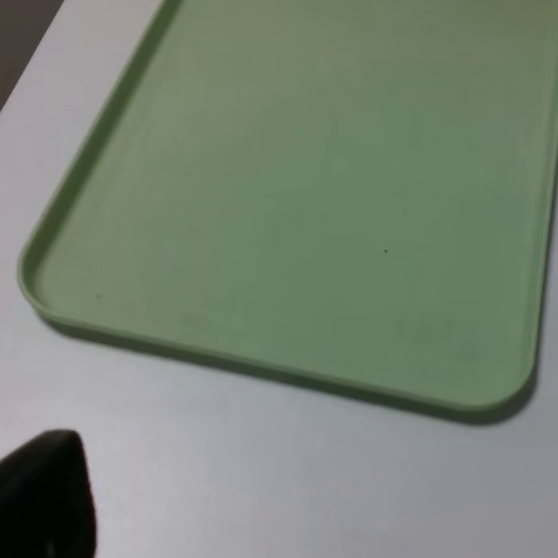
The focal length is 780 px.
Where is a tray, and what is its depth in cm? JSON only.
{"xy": [303, 196], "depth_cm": 44.0}
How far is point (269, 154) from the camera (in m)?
0.46
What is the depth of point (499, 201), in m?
0.45
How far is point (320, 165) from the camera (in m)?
0.45
